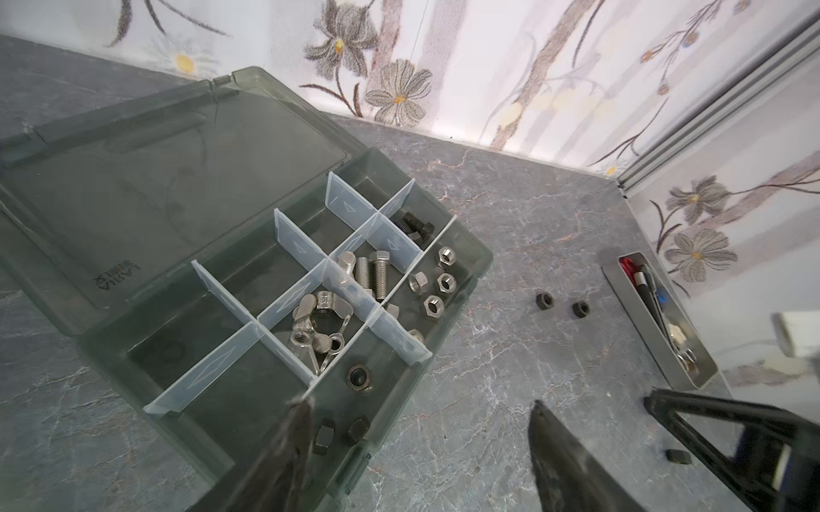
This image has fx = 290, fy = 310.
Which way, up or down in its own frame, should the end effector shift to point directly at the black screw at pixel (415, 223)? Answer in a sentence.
For pointing at the black screw at pixel (415, 223), the required vertical shift in the gripper frame is down.

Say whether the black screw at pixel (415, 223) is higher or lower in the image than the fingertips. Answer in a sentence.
The black screw at pixel (415, 223) is higher in the image.

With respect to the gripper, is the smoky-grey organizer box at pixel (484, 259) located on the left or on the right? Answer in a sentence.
Relative to the end effector, the smoky-grey organizer box at pixel (484, 259) falls on the right.

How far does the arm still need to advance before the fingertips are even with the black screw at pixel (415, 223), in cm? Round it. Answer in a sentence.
Along the tool axis, the black screw at pixel (415, 223) sits beyond the tool tip by 28cm.

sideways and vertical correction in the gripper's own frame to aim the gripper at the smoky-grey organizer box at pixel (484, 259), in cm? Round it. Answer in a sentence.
To center the smoky-grey organizer box at pixel (484, 259) on the tool axis, the gripper moves 8cm to the right and 7cm down.

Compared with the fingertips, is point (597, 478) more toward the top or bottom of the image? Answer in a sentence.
Point (597, 478) is nearer the bottom of the image than the fingertips.

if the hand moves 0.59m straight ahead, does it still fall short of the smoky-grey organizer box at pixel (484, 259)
No.

